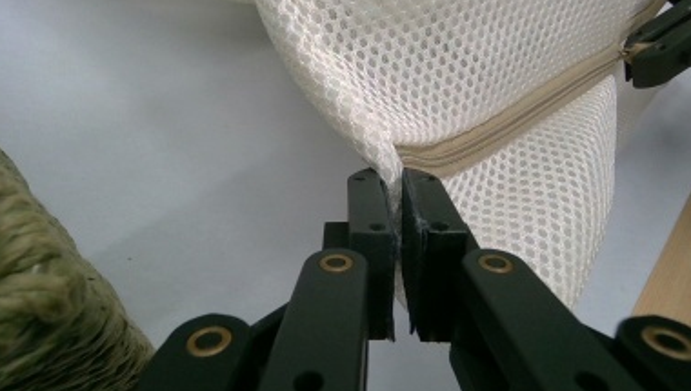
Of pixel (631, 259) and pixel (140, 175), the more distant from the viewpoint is pixel (631, 259).
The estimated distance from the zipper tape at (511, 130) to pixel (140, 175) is 0.169 m.
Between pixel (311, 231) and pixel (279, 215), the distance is 0.017 m.
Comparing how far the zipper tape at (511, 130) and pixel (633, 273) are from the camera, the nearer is the zipper tape at (511, 130).
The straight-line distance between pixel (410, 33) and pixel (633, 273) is 0.193 m.
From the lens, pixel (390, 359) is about 0.169 m away.
